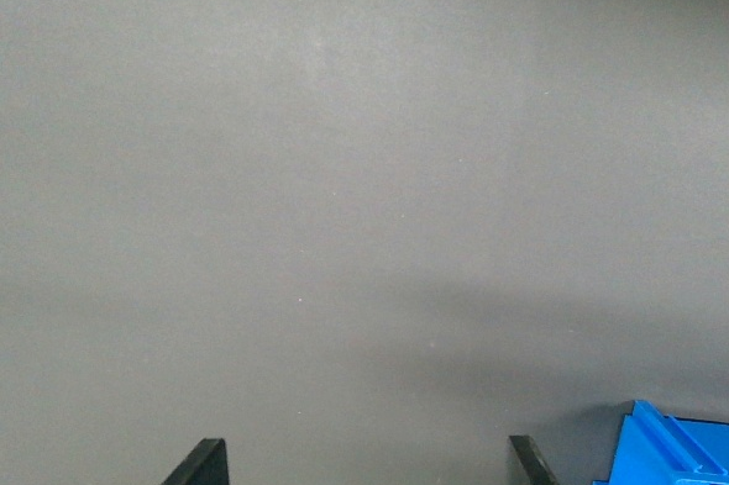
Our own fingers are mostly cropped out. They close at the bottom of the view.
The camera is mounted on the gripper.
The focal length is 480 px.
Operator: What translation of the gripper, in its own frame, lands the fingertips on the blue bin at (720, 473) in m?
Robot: 0.302 m to the right, 0.129 m down, 0.256 m forward
